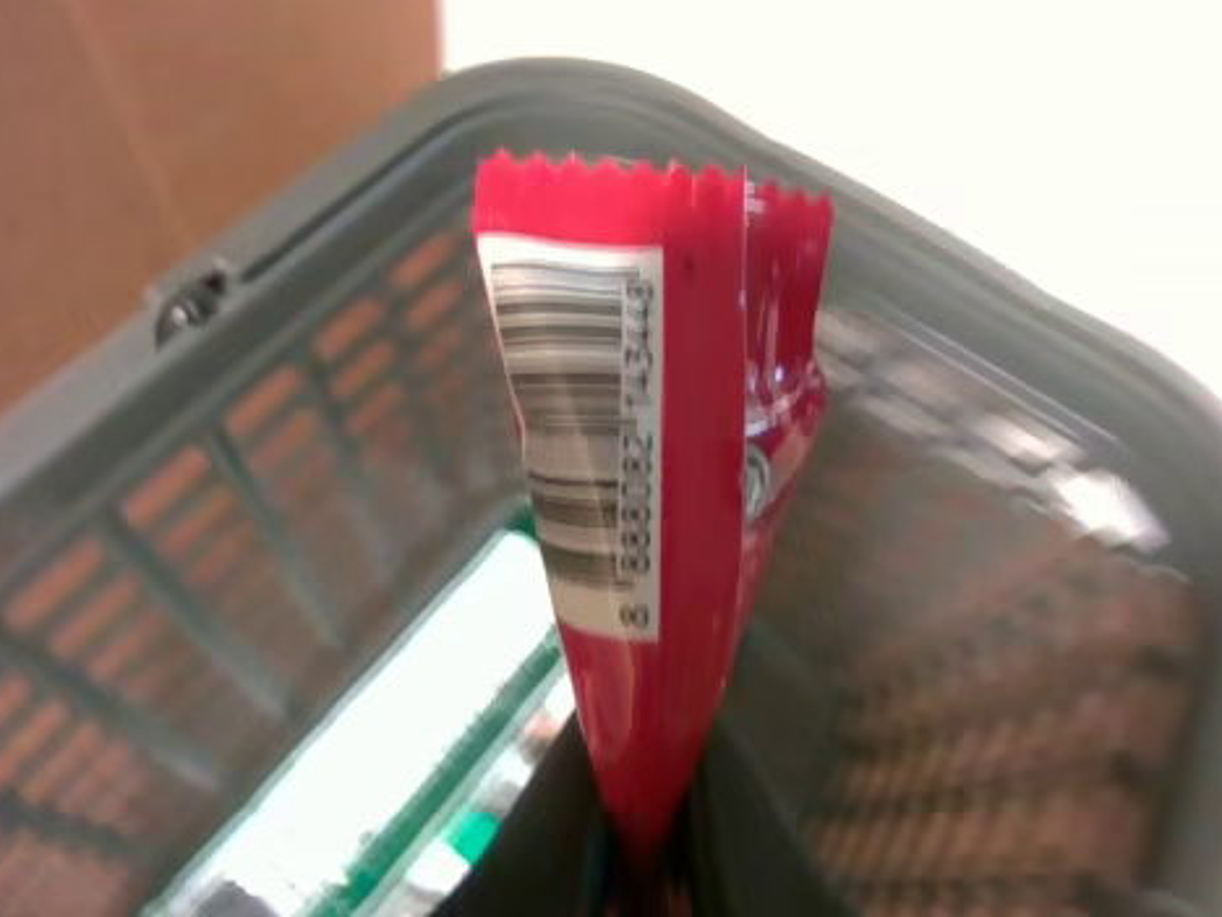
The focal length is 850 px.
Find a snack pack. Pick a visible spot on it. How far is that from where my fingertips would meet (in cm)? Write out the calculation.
Where the fingertips would meet: pixel (627, 748), depth ≈ 9.5 cm
Snack pack: pixel (656, 265), depth ≈ 6.5 cm
Ahead = object depth - fingertip depth = 6.5 - 9.5 = -3.0 cm
Right of the fingertips ≈ 0.3 cm
Down from the fingertips ≈ -4.8 cm
Straight-line distance = √(ahead² + right² + down²) = √((-3.0)² + 0.3² + (-4.8)²) = 5.7 cm
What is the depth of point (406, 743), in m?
0.395
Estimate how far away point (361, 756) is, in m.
0.389
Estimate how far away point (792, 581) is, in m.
0.419
